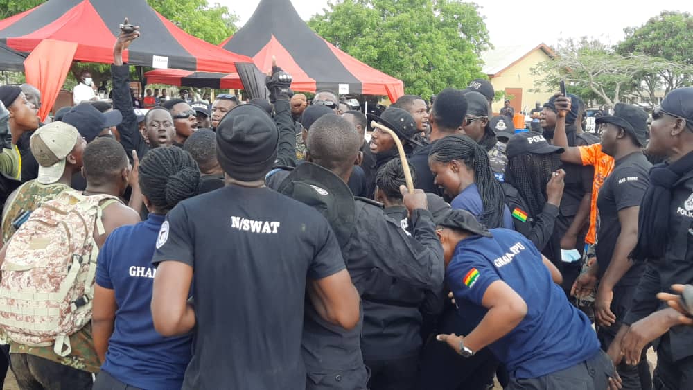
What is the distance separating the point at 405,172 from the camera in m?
2.76

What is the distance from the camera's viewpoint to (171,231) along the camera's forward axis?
1.95 metres

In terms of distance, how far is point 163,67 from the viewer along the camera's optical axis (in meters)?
8.17

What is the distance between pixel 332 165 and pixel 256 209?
0.67 m

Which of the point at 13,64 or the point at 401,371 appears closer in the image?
the point at 401,371

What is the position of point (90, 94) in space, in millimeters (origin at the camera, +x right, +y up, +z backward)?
(-4766, 1870, -10289)

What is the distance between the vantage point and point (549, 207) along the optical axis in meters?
3.84

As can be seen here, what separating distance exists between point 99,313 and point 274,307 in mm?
903

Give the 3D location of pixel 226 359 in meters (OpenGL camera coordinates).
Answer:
(-0.44, -0.60, -2.01)

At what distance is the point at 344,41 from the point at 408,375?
27054 mm

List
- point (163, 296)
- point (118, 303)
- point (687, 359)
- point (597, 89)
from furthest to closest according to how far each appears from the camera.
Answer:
point (597, 89) > point (687, 359) > point (118, 303) > point (163, 296)

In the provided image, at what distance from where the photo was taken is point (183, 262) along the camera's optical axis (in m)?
1.93

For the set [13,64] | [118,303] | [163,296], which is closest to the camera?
[163,296]

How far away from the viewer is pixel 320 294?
216 centimetres

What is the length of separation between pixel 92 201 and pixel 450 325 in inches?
83.1

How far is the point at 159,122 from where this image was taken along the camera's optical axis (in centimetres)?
491

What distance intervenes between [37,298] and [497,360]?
2548 millimetres

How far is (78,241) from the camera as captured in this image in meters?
2.63

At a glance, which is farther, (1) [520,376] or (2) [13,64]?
(2) [13,64]

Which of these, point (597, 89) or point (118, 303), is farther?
point (597, 89)

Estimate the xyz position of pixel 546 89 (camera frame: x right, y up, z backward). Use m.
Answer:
(16.25, 8.62, -44.94)

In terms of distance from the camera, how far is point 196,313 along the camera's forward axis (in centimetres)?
202

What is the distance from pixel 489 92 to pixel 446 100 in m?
2.30
